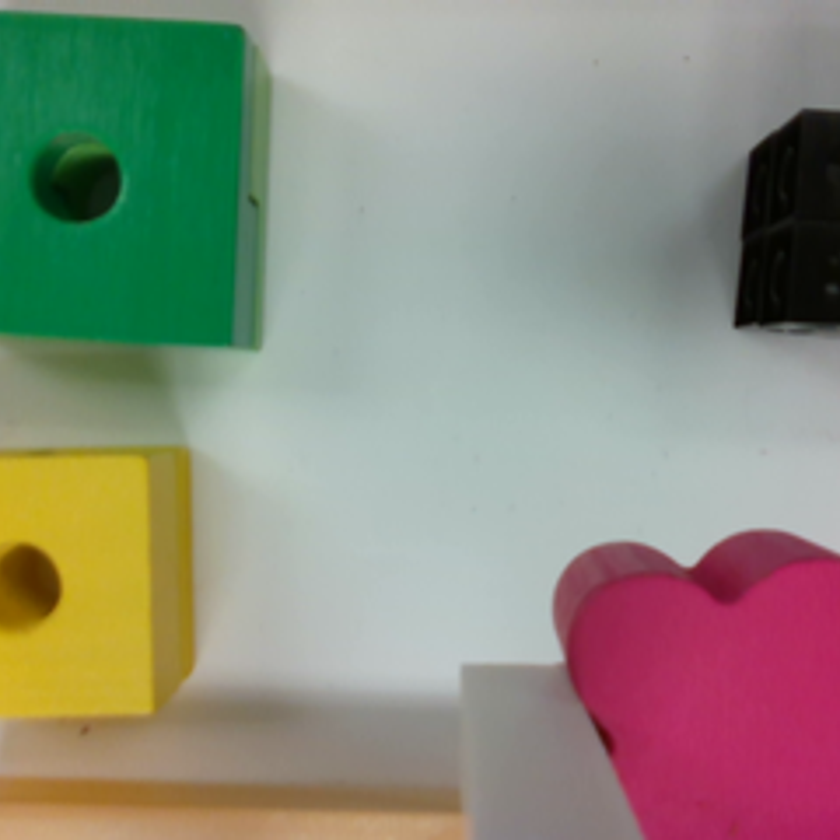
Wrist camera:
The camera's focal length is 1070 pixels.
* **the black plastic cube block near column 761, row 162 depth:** 22.3 cm
